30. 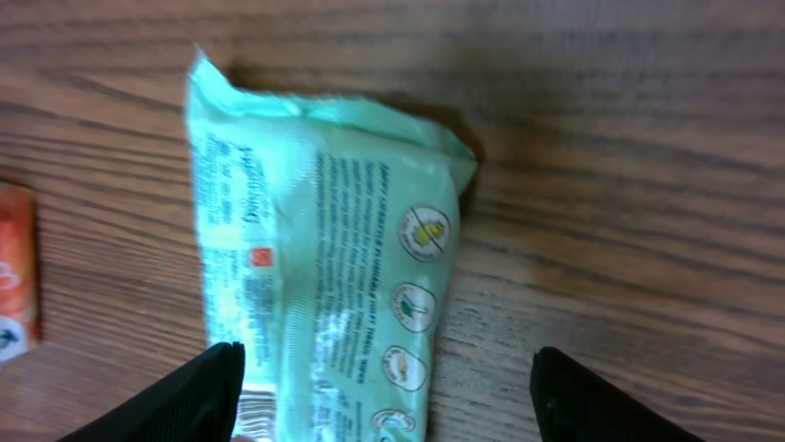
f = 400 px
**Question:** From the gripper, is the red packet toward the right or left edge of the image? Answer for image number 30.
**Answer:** left

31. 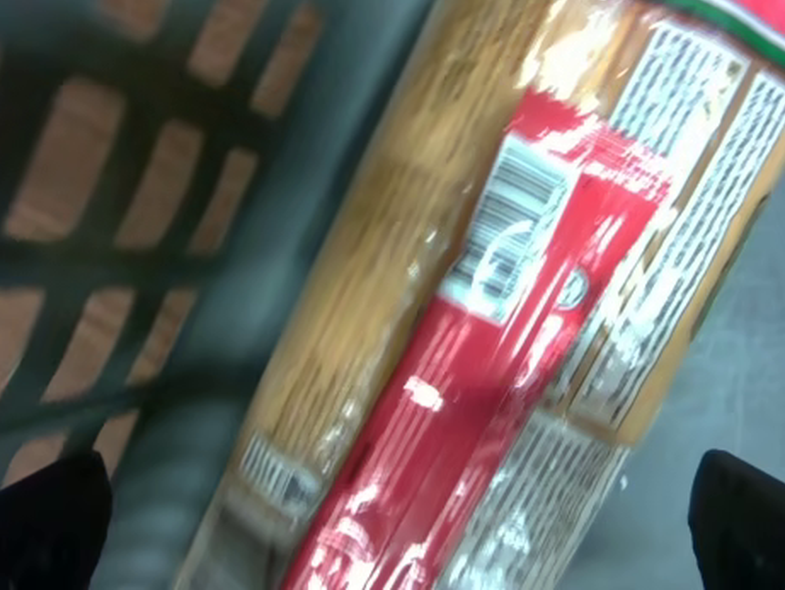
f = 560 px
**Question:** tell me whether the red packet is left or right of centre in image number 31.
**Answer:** right

